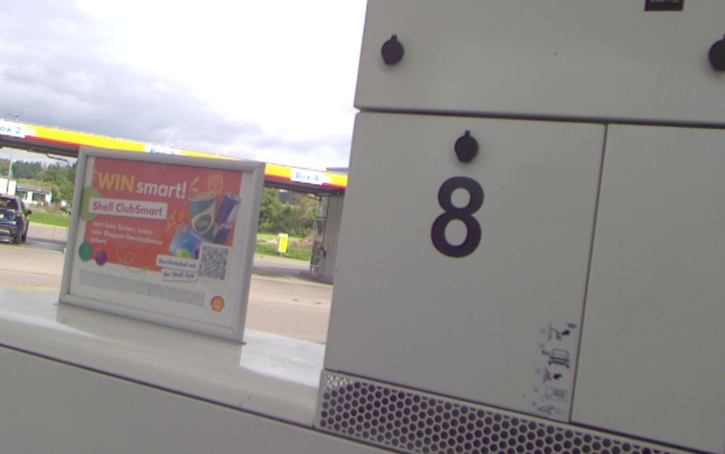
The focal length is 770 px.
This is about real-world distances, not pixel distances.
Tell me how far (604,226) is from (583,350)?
10.5m

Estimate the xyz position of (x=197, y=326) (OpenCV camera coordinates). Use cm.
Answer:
(-282, 165, 1290)

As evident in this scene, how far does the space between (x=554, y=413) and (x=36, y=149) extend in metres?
24.4

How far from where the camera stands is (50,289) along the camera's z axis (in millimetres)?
14562

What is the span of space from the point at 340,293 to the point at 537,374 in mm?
13233

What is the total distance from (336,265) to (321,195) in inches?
154

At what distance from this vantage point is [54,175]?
1.31 metres

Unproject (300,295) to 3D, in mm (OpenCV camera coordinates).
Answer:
(-1814, 1910, 22133)

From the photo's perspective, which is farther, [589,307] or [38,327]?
[589,307]

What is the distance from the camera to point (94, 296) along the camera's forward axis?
1454cm

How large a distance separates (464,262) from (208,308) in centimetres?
1255

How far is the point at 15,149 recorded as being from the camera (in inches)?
1098

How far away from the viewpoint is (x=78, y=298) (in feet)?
45.2

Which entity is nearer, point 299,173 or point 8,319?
point 8,319

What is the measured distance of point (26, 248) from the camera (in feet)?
74.4

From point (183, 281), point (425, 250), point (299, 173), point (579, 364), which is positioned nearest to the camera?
point (579, 364)

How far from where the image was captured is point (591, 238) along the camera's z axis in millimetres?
28764

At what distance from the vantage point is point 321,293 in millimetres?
23499

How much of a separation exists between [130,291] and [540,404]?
31.5 ft

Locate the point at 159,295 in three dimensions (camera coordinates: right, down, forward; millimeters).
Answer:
(-4443, 1446, 16340)

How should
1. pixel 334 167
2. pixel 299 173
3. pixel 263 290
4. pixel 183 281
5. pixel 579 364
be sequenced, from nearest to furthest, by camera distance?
pixel 579 364 < pixel 183 281 < pixel 263 290 < pixel 299 173 < pixel 334 167

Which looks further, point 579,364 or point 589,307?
point 589,307

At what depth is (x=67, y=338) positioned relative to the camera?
8540 millimetres
